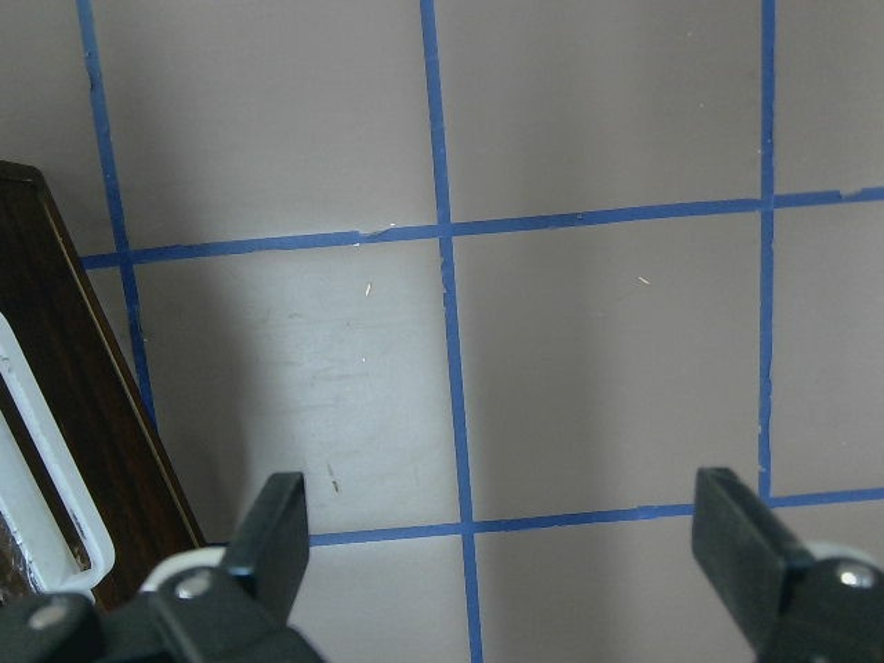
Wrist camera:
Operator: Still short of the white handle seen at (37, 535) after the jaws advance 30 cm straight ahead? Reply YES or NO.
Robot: NO.
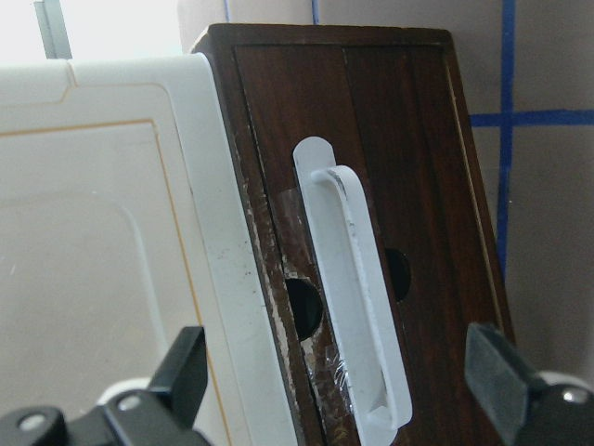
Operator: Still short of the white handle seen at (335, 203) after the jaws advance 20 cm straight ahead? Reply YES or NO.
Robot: NO.
